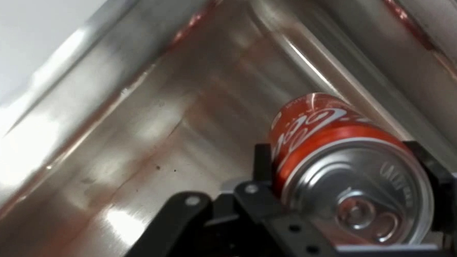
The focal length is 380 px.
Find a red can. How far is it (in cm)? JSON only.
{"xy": [357, 183], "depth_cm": 13.9}
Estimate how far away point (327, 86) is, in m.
0.29
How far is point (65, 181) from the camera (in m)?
0.28
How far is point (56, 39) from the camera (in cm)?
17.8
